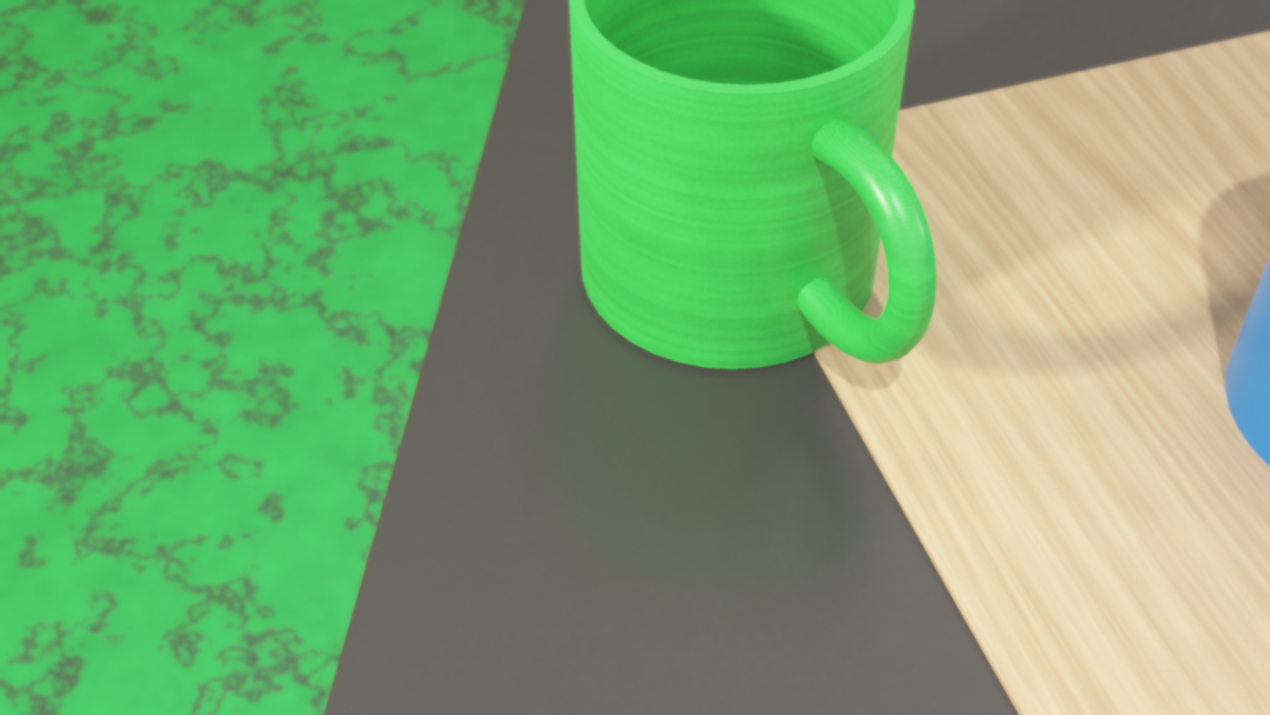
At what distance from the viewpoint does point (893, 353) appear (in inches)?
12.86

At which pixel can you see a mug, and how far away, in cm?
[747,178], 32.4 cm

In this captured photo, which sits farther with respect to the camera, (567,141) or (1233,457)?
(567,141)

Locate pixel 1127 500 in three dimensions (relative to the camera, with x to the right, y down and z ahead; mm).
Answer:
(108, 31, 338)

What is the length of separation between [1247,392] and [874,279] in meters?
0.091

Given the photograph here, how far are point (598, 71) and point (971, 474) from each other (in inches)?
4.77

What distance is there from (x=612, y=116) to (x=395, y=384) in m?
1.330

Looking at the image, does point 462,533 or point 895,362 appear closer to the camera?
point 462,533

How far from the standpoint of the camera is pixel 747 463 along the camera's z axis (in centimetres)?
34.8

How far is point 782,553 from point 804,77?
12.6 cm

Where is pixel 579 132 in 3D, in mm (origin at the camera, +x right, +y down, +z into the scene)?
(-13, -51, 351)

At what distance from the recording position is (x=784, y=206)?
0.331m

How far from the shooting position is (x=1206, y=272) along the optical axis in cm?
38.8

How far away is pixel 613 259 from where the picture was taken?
0.359 metres

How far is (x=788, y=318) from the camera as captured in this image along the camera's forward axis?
35.7 cm

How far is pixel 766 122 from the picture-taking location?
12.37 inches

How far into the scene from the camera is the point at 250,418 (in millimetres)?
1600

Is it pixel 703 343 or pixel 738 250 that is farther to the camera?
pixel 703 343
